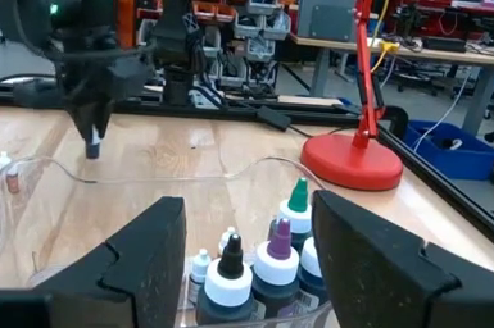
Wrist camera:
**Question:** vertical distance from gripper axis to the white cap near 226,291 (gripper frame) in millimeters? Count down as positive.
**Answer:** +113

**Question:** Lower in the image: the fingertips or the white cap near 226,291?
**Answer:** the white cap near 226,291

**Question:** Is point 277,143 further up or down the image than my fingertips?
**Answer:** up

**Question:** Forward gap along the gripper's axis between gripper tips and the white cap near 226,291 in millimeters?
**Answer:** 96

